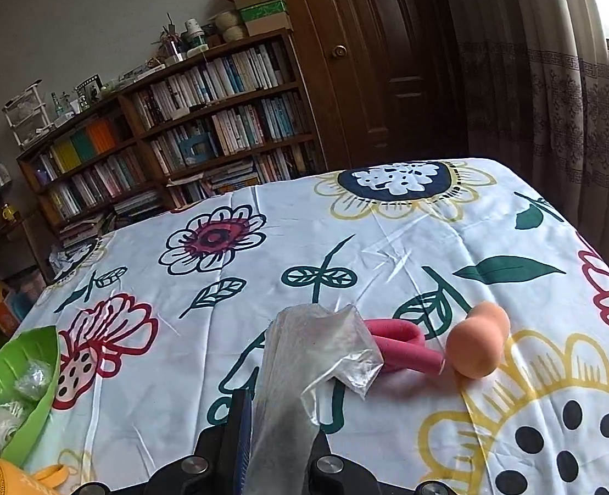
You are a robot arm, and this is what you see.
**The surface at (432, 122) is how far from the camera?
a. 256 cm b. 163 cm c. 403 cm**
b

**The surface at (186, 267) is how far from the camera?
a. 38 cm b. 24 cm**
a

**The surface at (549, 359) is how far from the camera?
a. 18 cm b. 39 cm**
a

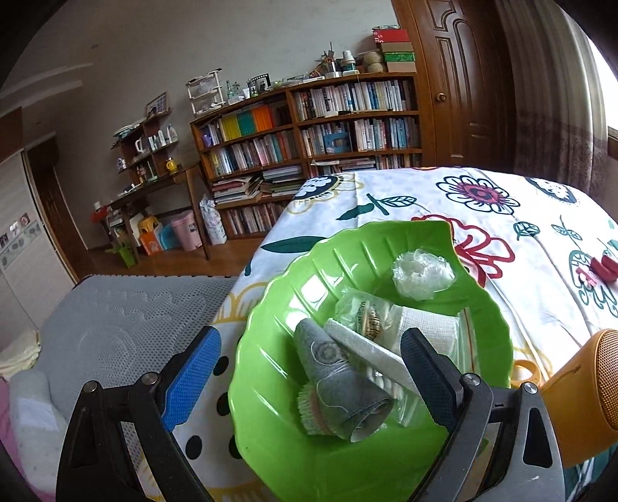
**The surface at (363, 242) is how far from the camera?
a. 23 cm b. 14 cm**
a

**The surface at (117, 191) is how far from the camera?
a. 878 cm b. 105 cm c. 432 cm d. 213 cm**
d

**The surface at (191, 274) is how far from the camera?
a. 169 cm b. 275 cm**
a

